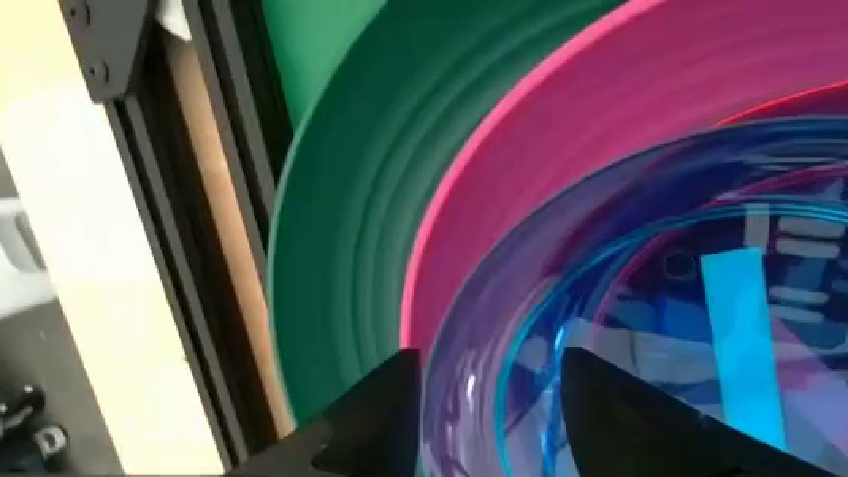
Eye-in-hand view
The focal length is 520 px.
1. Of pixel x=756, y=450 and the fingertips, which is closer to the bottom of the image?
Pixel x=756, y=450 is closer to the bottom edge than the fingertips.
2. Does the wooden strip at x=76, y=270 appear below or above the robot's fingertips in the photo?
The wooden strip at x=76, y=270 appears above the robot's fingertips in the photo.
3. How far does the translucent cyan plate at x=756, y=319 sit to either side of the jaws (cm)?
I'd say 6.4 centimeters right.
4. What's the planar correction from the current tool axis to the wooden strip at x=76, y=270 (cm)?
The gripper should go 20.3 centimeters left and 2.5 centimeters down.
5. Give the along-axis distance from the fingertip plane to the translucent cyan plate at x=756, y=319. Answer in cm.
It's 1.4 centimeters.
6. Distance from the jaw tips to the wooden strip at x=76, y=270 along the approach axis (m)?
Approx. 0.157 meters.
